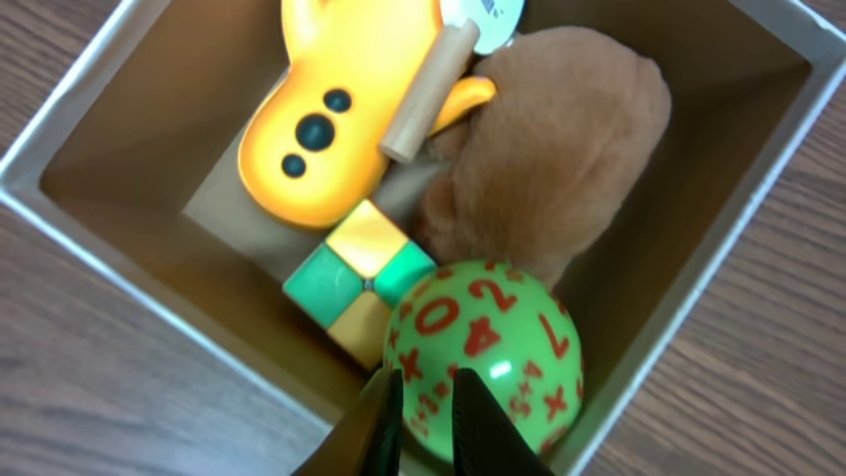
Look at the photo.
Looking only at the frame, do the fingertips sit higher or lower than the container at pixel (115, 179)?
The fingertips are lower in the frame.
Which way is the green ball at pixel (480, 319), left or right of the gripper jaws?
That's right.
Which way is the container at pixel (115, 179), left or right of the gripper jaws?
That's left.
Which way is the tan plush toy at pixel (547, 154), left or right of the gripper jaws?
That's right.
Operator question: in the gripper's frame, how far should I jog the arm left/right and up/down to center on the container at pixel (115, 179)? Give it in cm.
Shift 11.3 cm left and 2.5 cm up.
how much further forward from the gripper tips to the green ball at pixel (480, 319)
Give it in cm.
Still 2.7 cm.
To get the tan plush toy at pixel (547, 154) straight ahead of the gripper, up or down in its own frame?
Go up.
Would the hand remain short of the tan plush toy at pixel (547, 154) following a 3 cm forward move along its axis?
Yes
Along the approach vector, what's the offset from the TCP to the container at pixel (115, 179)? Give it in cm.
Still 8.0 cm.
